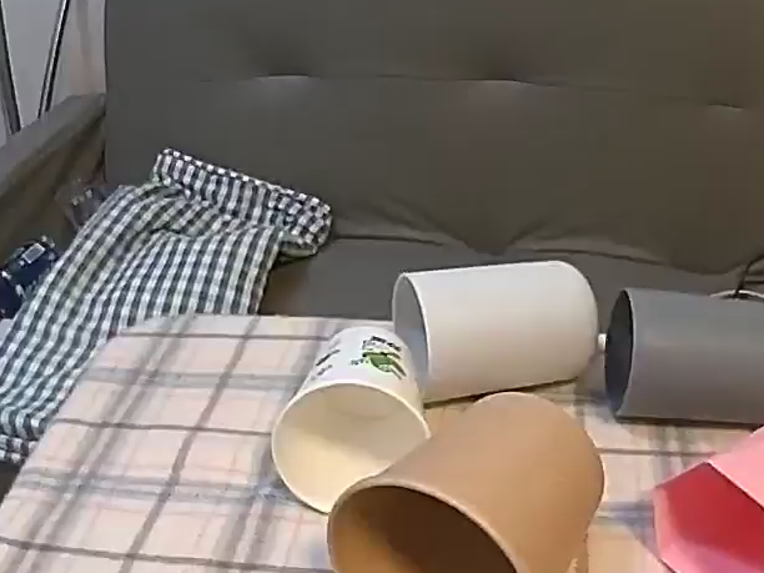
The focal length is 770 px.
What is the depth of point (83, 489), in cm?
35.9
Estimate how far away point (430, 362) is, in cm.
38.4
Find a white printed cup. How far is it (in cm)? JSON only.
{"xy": [350, 436], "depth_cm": 33.8}
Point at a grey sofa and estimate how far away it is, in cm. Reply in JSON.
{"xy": [512, 93], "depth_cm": 93.3}
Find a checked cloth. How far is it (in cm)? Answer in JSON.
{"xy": [150, 267], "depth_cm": 83.7}
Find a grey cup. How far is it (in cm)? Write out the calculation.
Pixel: (705, 357)
Edge pixels: (698, 425), (707, 295)
Span in pixels = √((707 − 698)² + (425 − 295)²) = 130 px
True span ≈ 7.0 cm
Distance from the camera = focal length × true span / span in pixels = 770 × 7.0 / 130 = 41.5 cm
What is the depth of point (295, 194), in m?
1.009
